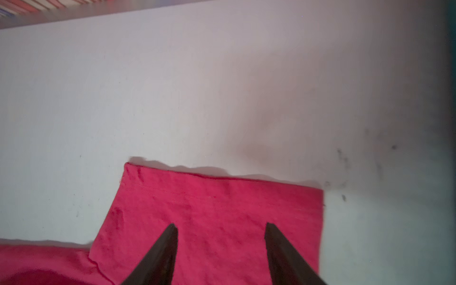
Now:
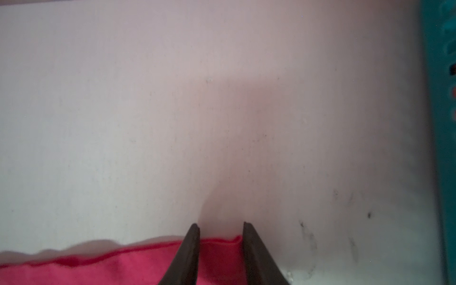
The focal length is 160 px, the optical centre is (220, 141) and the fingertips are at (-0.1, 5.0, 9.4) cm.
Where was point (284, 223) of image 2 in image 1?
[325, 150]
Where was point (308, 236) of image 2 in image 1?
[343, 159]
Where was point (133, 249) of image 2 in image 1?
[239, 179]
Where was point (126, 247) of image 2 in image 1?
[235, 177]
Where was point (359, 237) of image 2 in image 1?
[384, 162]
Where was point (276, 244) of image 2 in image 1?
[319, 164]
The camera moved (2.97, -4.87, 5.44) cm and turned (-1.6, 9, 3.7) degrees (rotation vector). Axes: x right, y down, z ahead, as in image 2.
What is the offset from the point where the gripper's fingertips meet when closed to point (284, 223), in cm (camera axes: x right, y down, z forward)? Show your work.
Match in image 1: (325, 150)
Lens distortion: small
Corrected for the turn = (325, 150) rotated by (1.6, -9, -3.7) degrees = (292, 140)
Shift in y = 140 - 223 = -83 px
Pixels from centre = 140 - 141 = -1 px
Depth = (focal length · move down - pixels from centre · move ahead) / shift = (160 · (-4.87) - (-1) · 5.44) / (-83) = (-779.2 - (-5.44)) / (-83) = -773.76 / (-83) = 9.3 cm
Right of the camera ≈ 3.7 cm
Down from the camera ≈ 4.5 cm
Offset = (right, down, depth) - fingertips = (3.7, 4.5, 9.3) - (-0.1, 5.0, 9.4) = (3.8, -0.5, -0.1) cm
Would closing now pinch that exact spot? maybe
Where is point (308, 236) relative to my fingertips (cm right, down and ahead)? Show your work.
Match in image 1: (343, 159)
Lens distortion: small
Corrected for the turn = (343, 159) rotated by (1.6, -9, -3.7) degrees = (308, 147)
Shift in y = 147 - 236 = -89 px
Pixels from centre = 147 - 141 = 6 px
Depth = (focal length · move down - pixels from centre · move ahead) / shift = (160 · (-4.87) - 6 · 5.44) / (-89) = (-779.2 - 32.64) / (-89) = -811.84 / (-89) = 9.1 cm
Right of the camera ≈ 5.0 cm
Down from the camera ≈ 5.1 cm
Offset = (right, down, depth) - fingertips = (5.0, 5.1, 9.1) - (-0.1, 5.0, 9.4) = (5.1, 0.1, -0.3) cm
Would closing now pinch that exact spot? no
